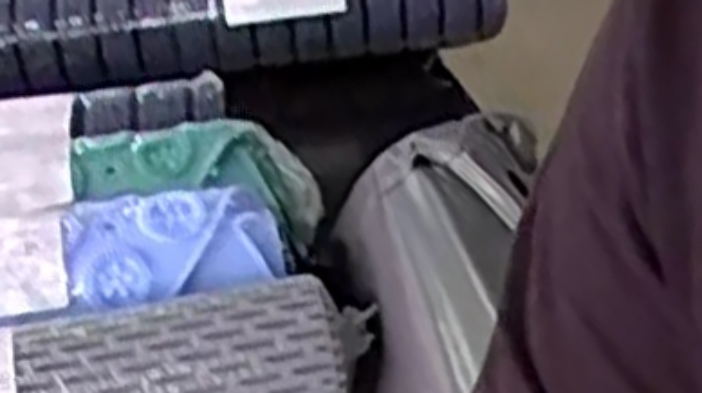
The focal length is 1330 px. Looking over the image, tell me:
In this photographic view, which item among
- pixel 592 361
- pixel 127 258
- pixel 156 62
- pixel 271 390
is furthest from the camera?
pixel 156 62

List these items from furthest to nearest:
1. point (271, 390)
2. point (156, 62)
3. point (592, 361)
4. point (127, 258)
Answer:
point (156, 62) > point (127, 258) > point (271, 390) > point (592, 361)

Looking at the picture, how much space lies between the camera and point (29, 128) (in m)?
0.881

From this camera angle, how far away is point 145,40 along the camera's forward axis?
1.110m

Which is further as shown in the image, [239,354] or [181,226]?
[181,226]

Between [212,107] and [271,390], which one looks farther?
[212,107]

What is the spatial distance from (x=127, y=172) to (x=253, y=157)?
3.11 inches

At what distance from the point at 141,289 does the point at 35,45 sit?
46.7 centimetres

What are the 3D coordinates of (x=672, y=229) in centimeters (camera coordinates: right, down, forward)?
(5.6, 0.6, 23.6)

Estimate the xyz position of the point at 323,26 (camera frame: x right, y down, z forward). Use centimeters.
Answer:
(-2.3, -14.3, 111.5)

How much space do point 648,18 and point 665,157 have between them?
2.7 centimetres

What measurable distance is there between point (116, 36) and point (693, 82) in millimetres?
924

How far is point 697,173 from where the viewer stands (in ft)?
0.750

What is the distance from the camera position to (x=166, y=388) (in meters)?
0.639

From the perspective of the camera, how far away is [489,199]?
70.0 centimetres

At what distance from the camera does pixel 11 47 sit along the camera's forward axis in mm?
1111

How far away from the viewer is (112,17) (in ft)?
3.631

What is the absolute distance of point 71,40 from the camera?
111.0cm

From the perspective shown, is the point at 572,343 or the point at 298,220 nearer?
the point at 572,343

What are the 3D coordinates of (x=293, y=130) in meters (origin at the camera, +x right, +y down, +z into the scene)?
(-0.046, -0.052, 1.049)

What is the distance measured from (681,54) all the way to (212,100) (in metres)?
0.695

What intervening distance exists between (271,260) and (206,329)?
3.61 inches

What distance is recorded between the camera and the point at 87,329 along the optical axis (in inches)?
26.02
